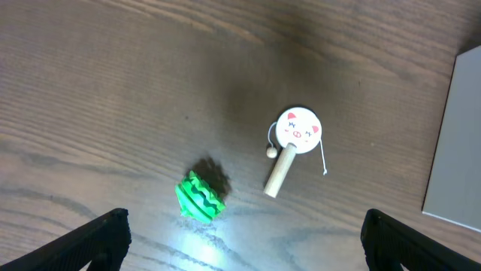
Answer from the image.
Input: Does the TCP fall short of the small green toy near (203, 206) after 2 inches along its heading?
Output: yes
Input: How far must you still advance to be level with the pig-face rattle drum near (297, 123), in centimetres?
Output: Still 17.6 centimetres.
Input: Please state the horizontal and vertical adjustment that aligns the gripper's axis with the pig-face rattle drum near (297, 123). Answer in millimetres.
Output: The in-plane displacement from the gripper axis to the pig-face rattle drum near (297, 123) amounts to 61 millimetres to the right and 34 millimetres down.
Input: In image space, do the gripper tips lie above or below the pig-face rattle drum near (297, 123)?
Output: In the picture, the gripper tips are below the pig-face rattle drum near (297, 123).
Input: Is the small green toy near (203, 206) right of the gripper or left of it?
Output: Should be left.
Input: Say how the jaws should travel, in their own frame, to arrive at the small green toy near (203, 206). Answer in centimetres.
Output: The TCP reaches the small green toy near (203, 206) after a tool-frame translation of 3.6 centimetres to the left, 8.6 centimetres down and 10.3 centimetres forward.
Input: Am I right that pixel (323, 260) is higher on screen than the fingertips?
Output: No.
